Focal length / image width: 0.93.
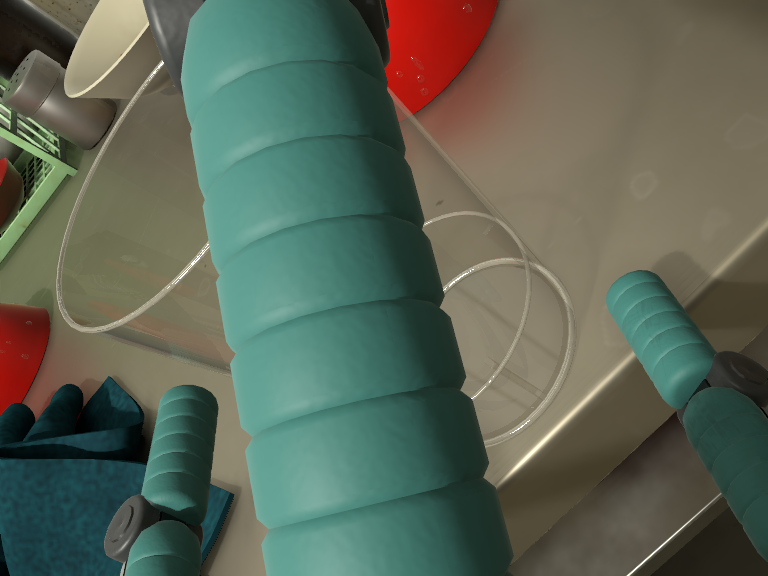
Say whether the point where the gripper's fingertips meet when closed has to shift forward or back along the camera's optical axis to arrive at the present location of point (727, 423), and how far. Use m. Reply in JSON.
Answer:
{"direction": "back", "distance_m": 0.028}

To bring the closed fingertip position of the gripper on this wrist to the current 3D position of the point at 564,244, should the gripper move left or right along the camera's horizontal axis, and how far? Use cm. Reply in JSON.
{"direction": "right", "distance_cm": 6.1}

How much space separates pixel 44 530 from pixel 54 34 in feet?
1.593

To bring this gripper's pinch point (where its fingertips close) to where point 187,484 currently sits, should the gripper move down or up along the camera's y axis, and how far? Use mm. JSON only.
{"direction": "down", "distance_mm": 58}

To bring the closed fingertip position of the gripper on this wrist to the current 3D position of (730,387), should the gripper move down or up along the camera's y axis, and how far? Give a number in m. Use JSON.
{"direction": "down", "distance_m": 0.033}

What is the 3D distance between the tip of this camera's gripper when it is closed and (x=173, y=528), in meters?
0.081

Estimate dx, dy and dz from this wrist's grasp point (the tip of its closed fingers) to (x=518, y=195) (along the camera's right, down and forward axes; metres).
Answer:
(0.050, -0.022, 0.085)

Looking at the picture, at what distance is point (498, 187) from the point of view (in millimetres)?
270

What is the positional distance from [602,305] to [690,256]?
0.093 ft

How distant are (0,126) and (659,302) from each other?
59.4cm

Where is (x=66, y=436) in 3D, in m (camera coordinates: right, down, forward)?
(-0.154, 0.072, 0.350)

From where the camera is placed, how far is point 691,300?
7.86 inches

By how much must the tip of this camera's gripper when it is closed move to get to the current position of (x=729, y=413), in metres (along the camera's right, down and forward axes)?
(0.073, 0.038, -0.026)

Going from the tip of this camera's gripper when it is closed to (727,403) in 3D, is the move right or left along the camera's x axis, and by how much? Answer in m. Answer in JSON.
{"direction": "right", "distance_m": 0.073}

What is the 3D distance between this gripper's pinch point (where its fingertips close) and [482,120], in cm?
13.7

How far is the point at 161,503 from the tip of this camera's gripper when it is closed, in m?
0.080

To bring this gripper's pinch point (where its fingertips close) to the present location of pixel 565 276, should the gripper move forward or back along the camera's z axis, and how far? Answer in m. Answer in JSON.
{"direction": "forward", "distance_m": 0.055}

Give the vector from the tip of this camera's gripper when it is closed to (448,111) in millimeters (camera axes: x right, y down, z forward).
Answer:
(29, -65, 136)

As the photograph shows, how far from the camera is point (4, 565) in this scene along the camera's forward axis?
1.171 ft

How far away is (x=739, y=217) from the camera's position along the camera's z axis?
19.9cm
